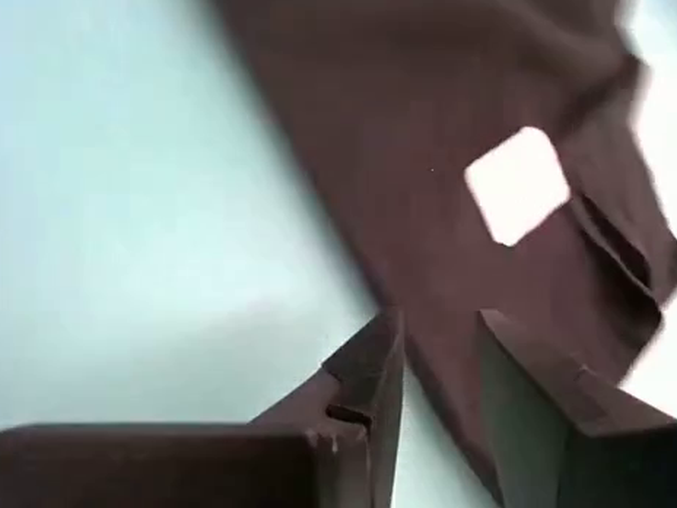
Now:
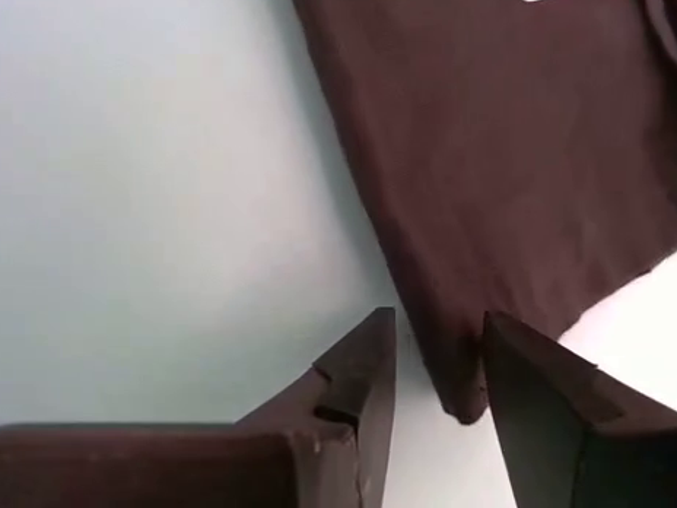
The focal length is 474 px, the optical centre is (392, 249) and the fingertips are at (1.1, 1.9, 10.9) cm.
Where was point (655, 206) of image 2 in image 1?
[606, 343]
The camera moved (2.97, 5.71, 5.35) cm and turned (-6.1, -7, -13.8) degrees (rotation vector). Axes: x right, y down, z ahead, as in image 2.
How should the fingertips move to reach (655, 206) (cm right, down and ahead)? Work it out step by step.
In image 1: (606, 343)
Lens distortion: small
With the camera's turn undone = (606, 343) rotated by (6.1, 7, 13.8) degrees = (649, 353)
Parallax in y = 353 − 206 = 147 px
Pixels from centre = 353 − 249 = 104 px
Depth = (focal length × move down − pixels from centre × move ahead) / parallax = (474 × 5.71 − 104 × 5.35) / 147 = (2706.54 − 556.4) / 147 = 2150.14 / 147 = 14.6 cm
Right of the camera = (x − centre x) × depth / focal length = (655 − 392) × 14.6 / 474 = 8.1 cm
Down from the camera = (y − centre y) × depth / focal length = (206 − 249) × 14.6 / 474 = -1.3 cm
From the fingertips = (right, down, depth) − fingertips = (8.1, -1.3, 14.6) − (1.1, 1.9, 10.9) = (7.0, -3.2, 3.7) cm
Between the fingers? no
